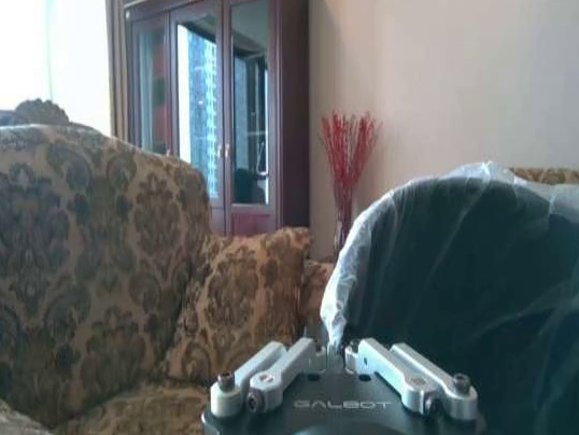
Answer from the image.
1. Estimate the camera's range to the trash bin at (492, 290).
The camera is 241 millimeters from the trash bin at (492, 290).
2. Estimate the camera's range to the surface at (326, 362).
The camera is 164 millimeters from the surface at (326, 362).
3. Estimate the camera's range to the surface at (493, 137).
The camera is 2073 millimeters from the surface at (493, 137).
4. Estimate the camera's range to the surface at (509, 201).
The camera is 232 millimeters from the surface at (509, 201).
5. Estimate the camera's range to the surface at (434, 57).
The camera is 2233 millimeters from the surface at (434, 57).
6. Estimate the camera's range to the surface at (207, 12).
The camera is 2608 millimeters from the surface at (207, 12).
